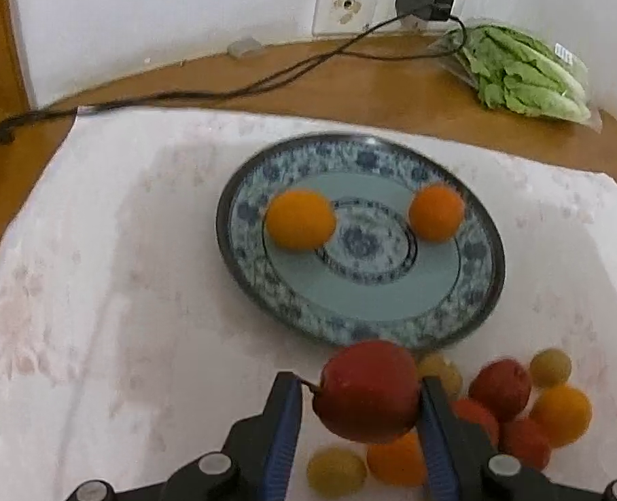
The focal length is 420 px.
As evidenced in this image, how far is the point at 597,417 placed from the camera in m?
0.193

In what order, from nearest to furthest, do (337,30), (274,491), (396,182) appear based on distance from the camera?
(274,491) → (396,182) → (337,30)

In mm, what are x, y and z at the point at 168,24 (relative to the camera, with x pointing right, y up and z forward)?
(-148, 232, 367)

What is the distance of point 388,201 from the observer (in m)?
0.280

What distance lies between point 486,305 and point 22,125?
41.4cm

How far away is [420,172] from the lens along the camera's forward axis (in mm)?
293

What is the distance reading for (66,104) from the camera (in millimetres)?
341

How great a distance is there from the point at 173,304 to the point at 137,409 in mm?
60

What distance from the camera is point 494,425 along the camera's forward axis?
6.35 inches

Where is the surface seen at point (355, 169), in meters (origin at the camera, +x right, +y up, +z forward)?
(0.033, 0.058, 0.294)

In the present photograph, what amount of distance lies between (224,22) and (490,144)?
0.308 m

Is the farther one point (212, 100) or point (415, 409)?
point (212, 100)

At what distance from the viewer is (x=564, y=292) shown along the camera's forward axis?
0.832 ft

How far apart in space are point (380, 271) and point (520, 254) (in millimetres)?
115

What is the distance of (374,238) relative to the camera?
25.5 cm

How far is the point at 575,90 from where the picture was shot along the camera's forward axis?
0.417 meters

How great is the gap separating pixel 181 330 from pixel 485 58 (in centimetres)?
45.0

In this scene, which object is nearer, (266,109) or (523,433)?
(523,433)

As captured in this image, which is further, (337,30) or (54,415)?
(337,30)

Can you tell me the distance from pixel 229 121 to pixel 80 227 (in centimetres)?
15.0

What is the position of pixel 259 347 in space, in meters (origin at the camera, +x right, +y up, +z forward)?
(-0.025, -0.048, 0.203)

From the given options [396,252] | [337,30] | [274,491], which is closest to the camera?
[274,491]

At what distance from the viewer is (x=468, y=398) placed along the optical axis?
18.9cm
